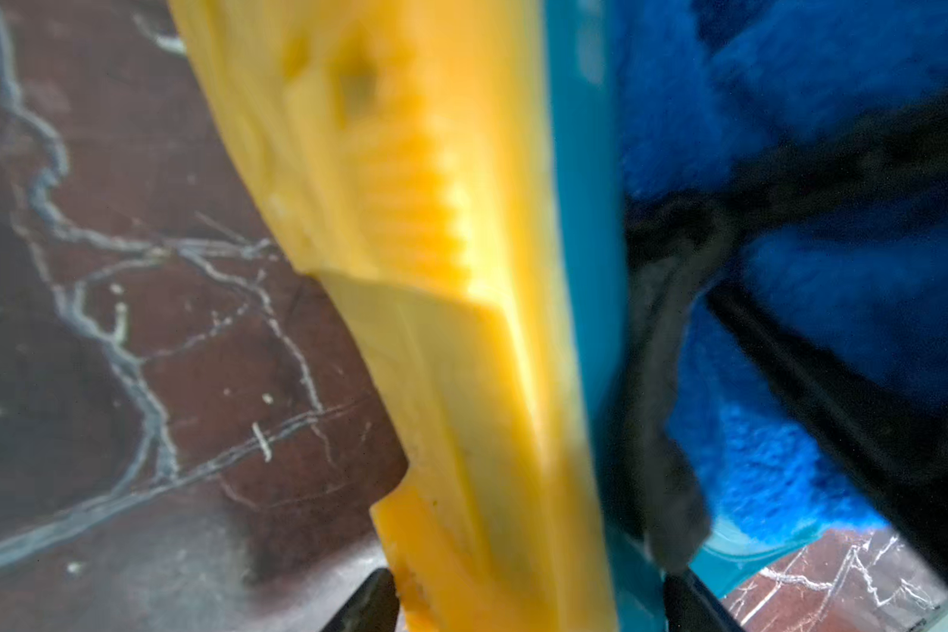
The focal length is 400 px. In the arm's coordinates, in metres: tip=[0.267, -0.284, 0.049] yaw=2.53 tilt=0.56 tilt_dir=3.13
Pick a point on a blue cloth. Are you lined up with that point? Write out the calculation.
Blue cloth: at (738, 75)
Going straight down, the gripper lands at: (478, 512)
Error right in the image ~ 0.024 m
Error up in the image ~ 0.097 m
Image right, in the arm's axes = (cos(yaw), sin(yaw)) = (cos(2.53), sin(2.53)) = (-0.819, 0.574)
Image up, in the arm's axes = (-sin(yaw), cos(yaw)) = (-0.574, -0.819)
Move = error right * image right + error up * image up = 0.024 * (-0.819, 0.574) + 0.097 * (-0.574, -0.819) = (-0.075, -0.066) m
New position = tip + move = (0.267, -0.284) + (-0.075, -0.066) = (0.192, -0.350) m
Length of the move = sqrt((-0.075)**2 + (-0.066)**2) = 0.100 m
Lined up (within 0.02 m)? 0.100 >= 0.02, so no
